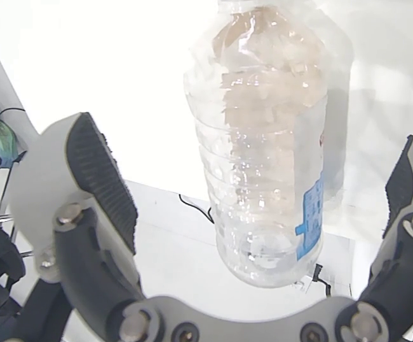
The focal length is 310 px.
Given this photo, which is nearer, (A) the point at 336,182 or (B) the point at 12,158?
(A) the point at 336,182

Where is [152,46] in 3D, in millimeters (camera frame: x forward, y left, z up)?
(193, 36, 80)

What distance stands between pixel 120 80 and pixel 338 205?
179 millimetres

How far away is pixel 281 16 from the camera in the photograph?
0.130 m

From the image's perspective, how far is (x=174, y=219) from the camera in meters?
1.544

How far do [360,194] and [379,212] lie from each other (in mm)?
18

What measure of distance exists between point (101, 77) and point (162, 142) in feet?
0.222

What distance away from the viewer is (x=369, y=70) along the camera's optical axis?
134 mm

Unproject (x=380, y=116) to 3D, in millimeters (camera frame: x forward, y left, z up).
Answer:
(147, -91, 27)

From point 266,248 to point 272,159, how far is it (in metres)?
0.054

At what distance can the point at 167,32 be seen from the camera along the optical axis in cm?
18.0

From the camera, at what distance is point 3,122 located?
173.4cm

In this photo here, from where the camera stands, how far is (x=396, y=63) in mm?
126

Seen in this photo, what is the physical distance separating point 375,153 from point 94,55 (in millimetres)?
204

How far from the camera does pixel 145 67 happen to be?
0.208m

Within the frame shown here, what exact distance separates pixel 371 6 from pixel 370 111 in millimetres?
54

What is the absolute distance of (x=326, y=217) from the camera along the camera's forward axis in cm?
21.1

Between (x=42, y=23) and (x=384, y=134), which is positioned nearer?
(x=384, y=134)

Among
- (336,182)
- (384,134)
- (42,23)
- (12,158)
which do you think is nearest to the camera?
(384,134)

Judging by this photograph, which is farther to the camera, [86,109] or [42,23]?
[86,109]

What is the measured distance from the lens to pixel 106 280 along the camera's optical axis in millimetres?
78

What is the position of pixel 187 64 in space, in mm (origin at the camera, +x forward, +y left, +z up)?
(187, 13, 67)

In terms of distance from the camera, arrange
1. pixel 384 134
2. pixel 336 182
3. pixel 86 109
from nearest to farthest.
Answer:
1. pixel 384 134
2. pixel 336 182
3. pixel 86 109
